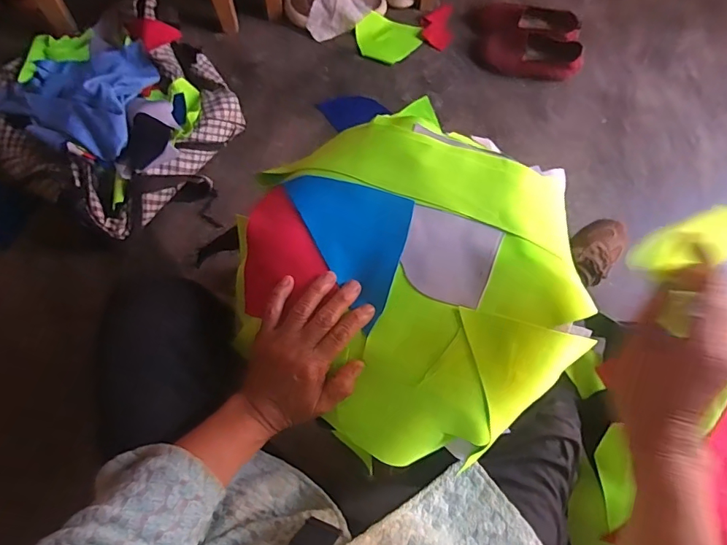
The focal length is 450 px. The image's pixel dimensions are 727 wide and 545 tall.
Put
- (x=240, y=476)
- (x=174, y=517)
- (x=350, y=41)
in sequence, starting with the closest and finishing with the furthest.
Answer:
(x=174, y=517)
(x=240, y=476)
(x=350, y=41)

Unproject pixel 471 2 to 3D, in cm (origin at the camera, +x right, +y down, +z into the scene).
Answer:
(24.6, -62.5, 109.7)

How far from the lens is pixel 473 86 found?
1046mm

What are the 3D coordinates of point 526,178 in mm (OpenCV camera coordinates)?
(167, -96, 482)

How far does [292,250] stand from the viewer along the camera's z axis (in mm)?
443

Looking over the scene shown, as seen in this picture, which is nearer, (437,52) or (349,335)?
(349,335)

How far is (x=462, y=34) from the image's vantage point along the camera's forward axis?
3.488ft

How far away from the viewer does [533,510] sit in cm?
49.1

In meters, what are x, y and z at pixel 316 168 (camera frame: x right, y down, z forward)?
(-0.051, -0.106, 0.469)

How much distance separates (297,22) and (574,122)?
65.6 cm

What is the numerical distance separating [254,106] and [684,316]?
0.868 meters

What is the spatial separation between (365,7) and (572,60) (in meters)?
0.467

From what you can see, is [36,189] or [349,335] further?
[36,189]

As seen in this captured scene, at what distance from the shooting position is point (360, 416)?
423 mm

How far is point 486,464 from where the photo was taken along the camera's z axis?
51.9 cm

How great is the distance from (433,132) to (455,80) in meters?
0.638

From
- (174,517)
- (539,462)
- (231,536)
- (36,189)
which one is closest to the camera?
(174,517)

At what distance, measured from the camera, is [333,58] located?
3.379 feet

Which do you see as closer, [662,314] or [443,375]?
[662,314]

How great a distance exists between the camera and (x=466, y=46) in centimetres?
106.0

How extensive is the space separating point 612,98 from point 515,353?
0.882 metres

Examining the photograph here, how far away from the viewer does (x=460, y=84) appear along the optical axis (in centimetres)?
104.5

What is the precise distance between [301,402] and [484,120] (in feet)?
2.721
